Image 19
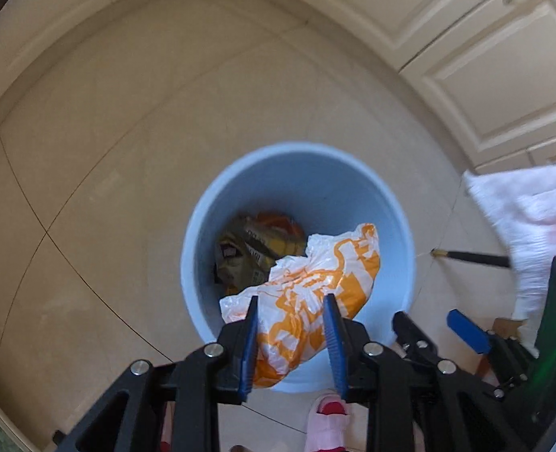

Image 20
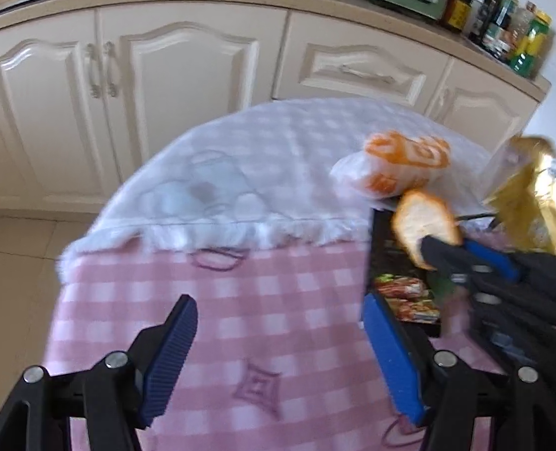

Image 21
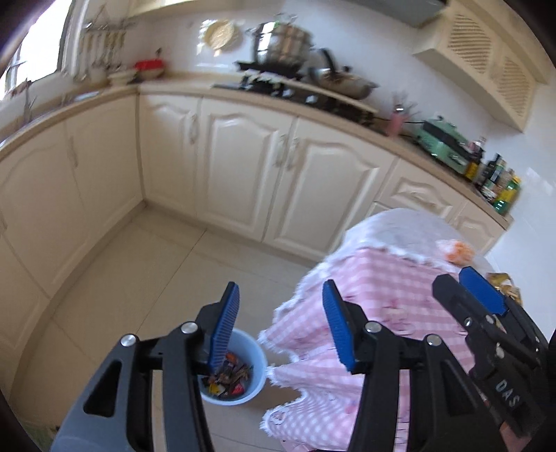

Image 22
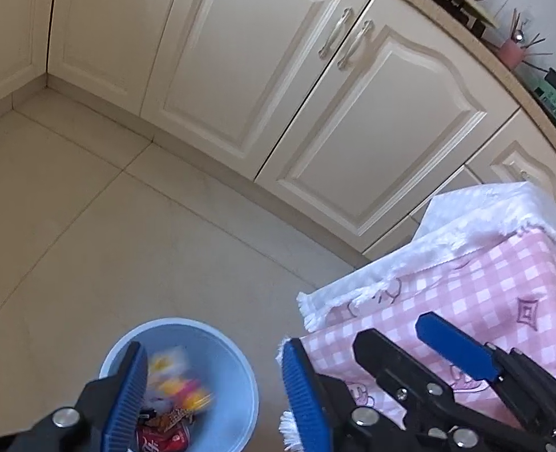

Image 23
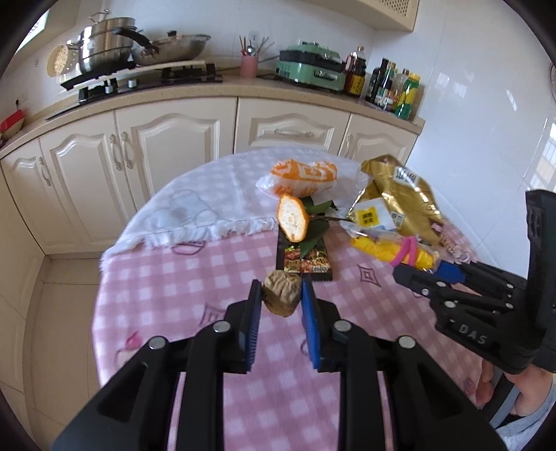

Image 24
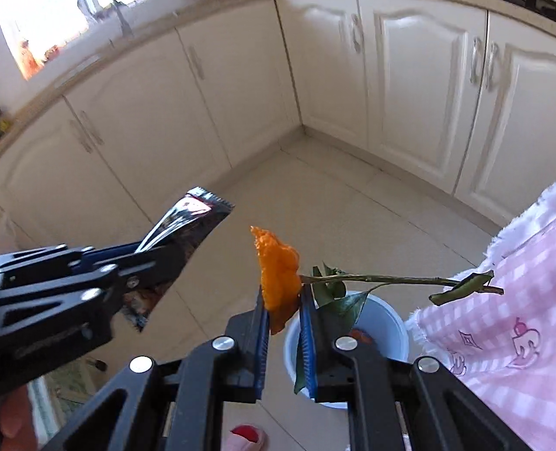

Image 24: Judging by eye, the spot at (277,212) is 1.054 m from the camera.
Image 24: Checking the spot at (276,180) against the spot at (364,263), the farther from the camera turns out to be the spot at (276,180).
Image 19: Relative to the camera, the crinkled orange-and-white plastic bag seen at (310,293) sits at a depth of 0.127 m.
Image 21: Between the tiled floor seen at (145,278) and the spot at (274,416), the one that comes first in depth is the spot at (274,416).
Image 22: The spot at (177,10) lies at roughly 0.721 m from the camera.
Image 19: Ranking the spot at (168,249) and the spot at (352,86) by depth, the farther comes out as the spot at (352,86).
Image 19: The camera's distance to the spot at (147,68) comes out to 0.466 m.
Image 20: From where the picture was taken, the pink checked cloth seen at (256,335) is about 0.153 m away.
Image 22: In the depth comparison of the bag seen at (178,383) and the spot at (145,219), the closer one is the bag seen at (178,383).
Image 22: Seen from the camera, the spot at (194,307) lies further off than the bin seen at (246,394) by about 0.296 m.
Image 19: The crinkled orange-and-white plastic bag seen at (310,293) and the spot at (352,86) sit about 0.697 m from each other.
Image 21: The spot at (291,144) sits 0.754 m from the camera.
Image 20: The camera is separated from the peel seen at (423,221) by 0.166 m.
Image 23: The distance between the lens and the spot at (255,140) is 0.669 m.
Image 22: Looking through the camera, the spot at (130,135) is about 1.018 m away.
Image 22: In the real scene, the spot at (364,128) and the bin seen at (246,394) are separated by 0.641 m, point to point.
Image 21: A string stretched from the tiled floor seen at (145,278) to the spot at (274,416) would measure 0.836 m.
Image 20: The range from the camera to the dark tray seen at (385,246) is 0.201 m.
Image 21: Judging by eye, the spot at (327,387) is 0.232 m from the camera.
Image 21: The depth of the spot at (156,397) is 0.514 m.
